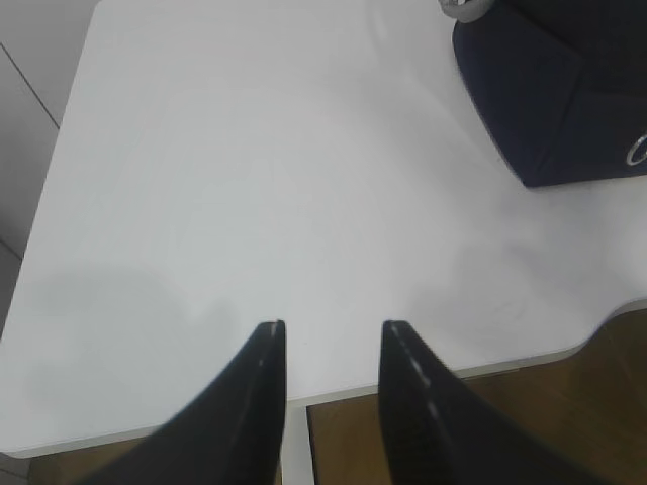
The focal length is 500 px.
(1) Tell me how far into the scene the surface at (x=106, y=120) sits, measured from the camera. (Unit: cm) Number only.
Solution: 53.3
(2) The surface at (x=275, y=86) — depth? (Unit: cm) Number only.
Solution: 53.6
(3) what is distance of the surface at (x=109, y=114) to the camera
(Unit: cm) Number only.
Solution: 53.8
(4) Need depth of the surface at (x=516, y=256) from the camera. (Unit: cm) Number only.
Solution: 37.8
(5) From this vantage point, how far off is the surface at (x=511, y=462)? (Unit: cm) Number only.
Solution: 6.5
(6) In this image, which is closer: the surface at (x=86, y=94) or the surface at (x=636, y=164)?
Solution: surface at (x=636, y=164)
